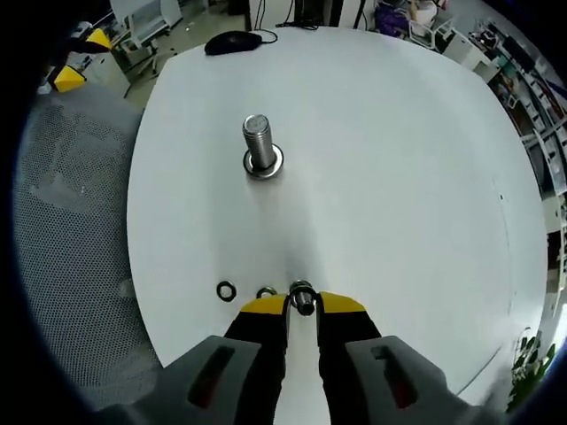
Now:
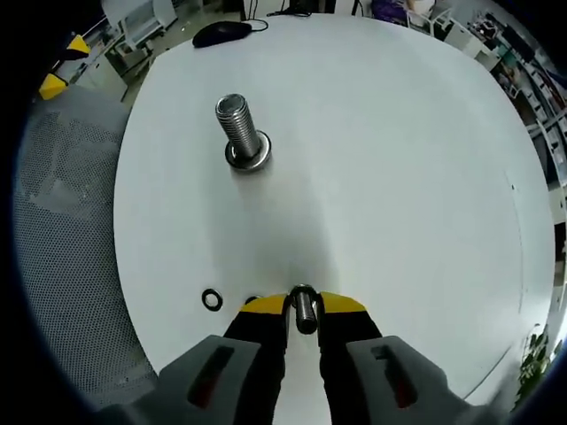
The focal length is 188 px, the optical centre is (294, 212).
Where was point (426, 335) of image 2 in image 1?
[414, 328]
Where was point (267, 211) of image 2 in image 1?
[278, 214]
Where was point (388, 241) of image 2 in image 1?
[380, 243]
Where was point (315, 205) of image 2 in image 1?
[319, 211]
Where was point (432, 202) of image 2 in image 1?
[421, 210]
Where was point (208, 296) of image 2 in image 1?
[222, 287]
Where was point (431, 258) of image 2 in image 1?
[418, 260]
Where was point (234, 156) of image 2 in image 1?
[251, 165]
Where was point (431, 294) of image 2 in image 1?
[419, 291]
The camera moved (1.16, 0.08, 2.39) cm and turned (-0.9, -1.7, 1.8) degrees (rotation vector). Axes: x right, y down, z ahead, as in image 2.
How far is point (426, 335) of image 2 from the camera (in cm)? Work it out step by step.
Same point in image 1: (414, 328)
Lens distortion: too large to triangulate
Depth ≈ 11.8 cm
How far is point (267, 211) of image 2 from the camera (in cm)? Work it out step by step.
Same point in image 1: (278, 214)
Lens distortion: small
Without the rotation = (278, 214) rotated by (0.9, 1.7, -1.8) degrees = (284, 211)
Parallax in x = 284 - 267 = 17 px
Pixels from centre = 284 - 294 = -10 px
Depth = (focal length · move right - pixels from centre · move ahead) / parallax = (188 · 1.16 - (-10) · 2.39) / 17 = (218.08 - (-23.9)) / 17 = 241.98 / 17 = 14.2 cm
